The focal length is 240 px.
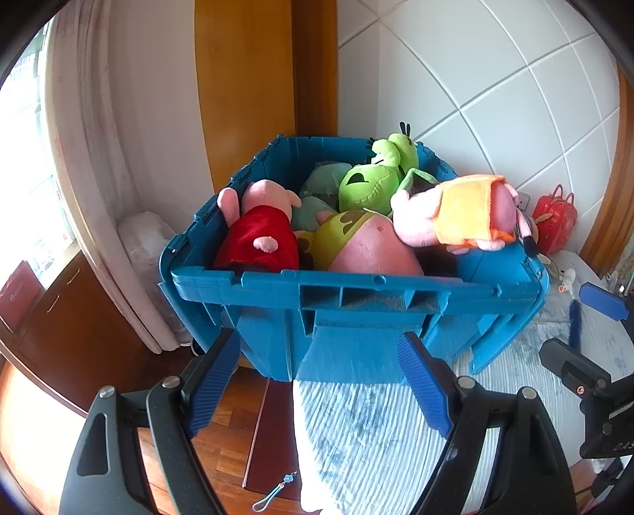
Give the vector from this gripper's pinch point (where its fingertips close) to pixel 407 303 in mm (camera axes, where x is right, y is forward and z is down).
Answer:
(79, 67, -3)

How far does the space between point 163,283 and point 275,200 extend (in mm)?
186

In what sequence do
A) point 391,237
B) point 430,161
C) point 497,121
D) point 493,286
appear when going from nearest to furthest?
point 493,286
point 391,237
point 430,161
point 497,121

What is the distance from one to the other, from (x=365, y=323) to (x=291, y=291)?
7.6 centimetres

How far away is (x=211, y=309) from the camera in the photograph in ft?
0.754

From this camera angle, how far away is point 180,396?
66 millimetres

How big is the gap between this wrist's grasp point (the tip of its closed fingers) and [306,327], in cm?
9.8

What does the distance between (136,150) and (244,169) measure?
3.099 ft

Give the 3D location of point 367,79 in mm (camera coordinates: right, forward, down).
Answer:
(168, 603, -612)

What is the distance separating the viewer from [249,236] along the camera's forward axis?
9.97 inches

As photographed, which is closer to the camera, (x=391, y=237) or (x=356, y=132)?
(x=391, y=237)

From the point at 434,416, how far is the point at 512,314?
20.5 centimetres

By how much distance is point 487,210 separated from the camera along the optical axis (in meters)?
0.190

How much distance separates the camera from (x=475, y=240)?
0.689ft

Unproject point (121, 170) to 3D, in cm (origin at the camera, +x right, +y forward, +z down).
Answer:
(-93.4, 81.9, -46.5)

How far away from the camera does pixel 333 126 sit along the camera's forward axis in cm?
64.2

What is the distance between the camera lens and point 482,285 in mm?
183

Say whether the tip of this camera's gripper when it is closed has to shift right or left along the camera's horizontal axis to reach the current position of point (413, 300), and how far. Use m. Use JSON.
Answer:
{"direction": "right", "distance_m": 0.085}

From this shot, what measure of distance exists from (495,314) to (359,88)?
30.31 inches

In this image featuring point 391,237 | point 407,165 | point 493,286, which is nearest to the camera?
point 493,286

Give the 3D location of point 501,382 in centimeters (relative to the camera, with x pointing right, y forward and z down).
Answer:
(39.7, 36.2, 24.8)

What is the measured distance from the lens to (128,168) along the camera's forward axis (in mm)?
866

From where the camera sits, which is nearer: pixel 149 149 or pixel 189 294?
pixel 189 294

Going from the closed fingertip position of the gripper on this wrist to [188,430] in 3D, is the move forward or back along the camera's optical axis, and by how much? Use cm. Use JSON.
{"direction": "back", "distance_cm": 7.5}

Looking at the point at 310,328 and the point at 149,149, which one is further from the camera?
the point at 149,149

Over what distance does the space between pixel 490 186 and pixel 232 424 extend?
1268 millimetres

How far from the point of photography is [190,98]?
68.8 centimetres
